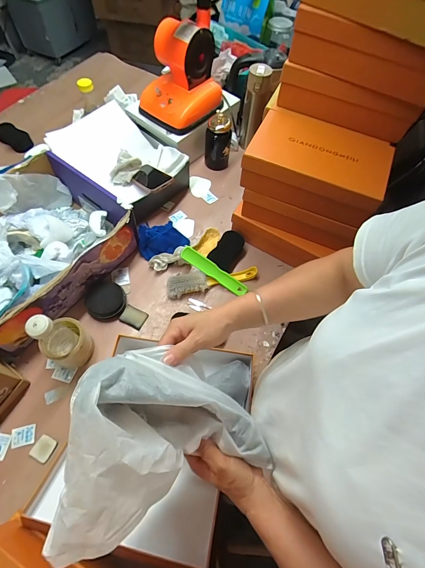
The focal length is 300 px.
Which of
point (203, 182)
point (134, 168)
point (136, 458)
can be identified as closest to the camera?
point (136, 458)

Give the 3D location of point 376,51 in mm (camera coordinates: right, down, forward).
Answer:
(297, -419, 544)

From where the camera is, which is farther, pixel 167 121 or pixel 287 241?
pixel 167 121

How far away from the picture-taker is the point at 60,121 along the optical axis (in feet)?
3.667

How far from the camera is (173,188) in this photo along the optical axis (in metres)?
0.916

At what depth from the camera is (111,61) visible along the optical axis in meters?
1.192

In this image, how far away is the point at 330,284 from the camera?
43.7 cm

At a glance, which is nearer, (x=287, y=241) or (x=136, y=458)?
(x=136, y=458)

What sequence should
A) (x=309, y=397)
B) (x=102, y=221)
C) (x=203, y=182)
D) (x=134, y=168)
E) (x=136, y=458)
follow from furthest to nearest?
1. (x=203, y=182)
2. (x=134, y=168)
3. (x=102, y=221)
4. (x=309, y=397)
5. (x=136, y=458)

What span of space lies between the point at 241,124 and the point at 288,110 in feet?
1.332

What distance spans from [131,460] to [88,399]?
6.9 cm

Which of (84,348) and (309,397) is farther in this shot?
(84,348)

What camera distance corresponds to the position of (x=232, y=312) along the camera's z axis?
1.443 ft

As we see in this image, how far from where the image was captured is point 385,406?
23.7 centimetres

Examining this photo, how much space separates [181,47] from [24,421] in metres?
0.962

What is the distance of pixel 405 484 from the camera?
208 millimetres

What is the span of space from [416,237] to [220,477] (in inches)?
13.29

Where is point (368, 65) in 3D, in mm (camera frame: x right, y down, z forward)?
(296, -414, 571)

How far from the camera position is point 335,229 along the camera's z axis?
2.229ft

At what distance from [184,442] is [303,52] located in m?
0.733

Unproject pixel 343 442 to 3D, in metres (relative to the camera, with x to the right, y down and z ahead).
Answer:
(0.113, 0.136, 0.260)

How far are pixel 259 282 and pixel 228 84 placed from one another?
0.717 meters

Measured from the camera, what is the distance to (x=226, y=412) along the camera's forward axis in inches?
14.06
